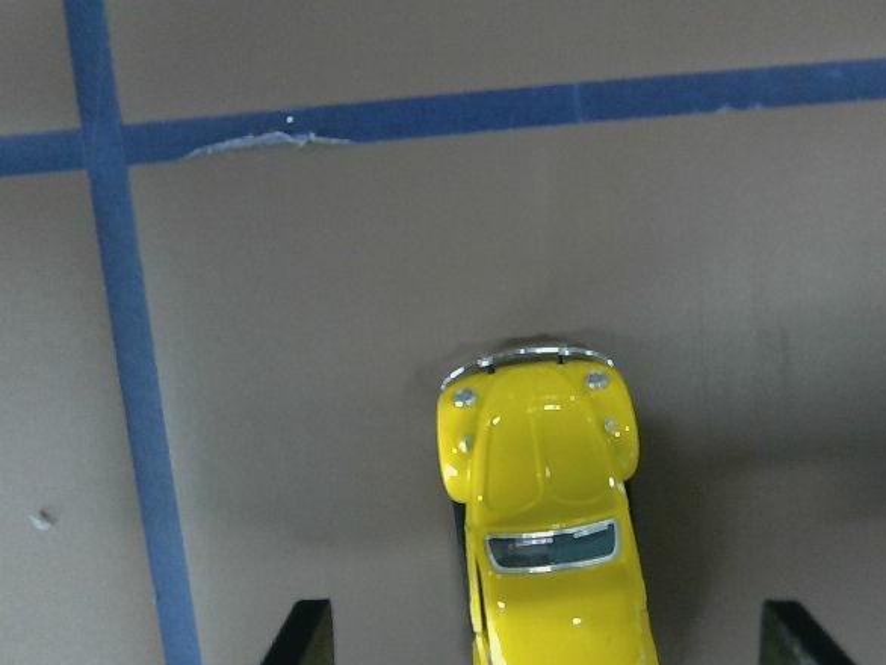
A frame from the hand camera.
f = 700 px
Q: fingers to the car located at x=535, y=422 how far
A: Roughly 4.5 centimetres
